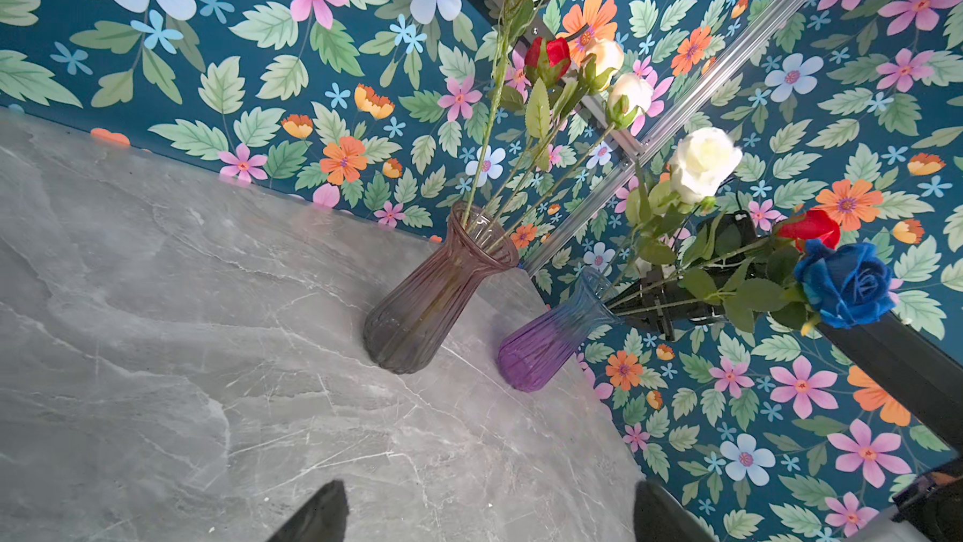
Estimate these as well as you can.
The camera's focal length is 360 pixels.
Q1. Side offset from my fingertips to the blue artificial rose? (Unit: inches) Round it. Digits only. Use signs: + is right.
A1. +14

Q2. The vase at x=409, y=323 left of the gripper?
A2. Yes

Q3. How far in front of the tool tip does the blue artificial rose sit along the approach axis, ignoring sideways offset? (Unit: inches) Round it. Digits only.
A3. 10

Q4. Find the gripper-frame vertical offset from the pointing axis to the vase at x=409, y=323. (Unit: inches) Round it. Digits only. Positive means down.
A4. +6

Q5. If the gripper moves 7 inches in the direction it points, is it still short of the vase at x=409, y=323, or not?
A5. Yes

